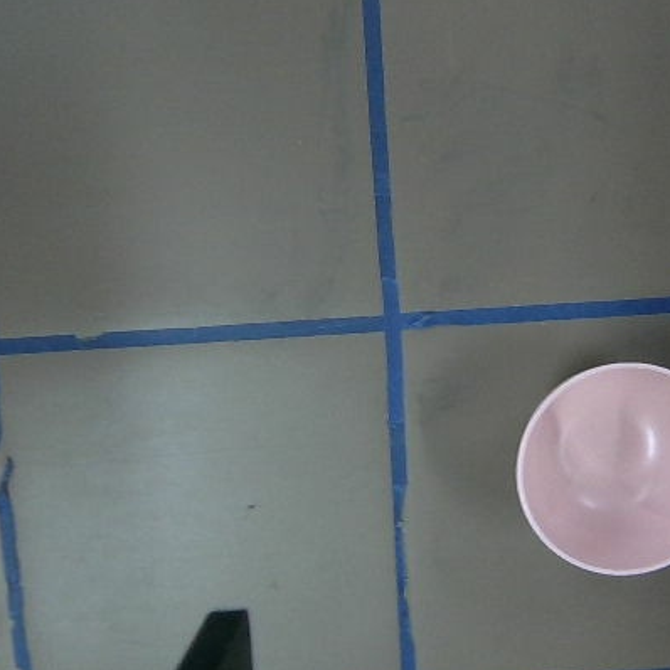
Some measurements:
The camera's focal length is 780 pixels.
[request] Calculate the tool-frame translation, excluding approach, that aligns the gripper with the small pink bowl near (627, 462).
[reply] 10.9 cm right, 4.9 cm down
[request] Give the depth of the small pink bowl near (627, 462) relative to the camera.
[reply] About 48.1 cm
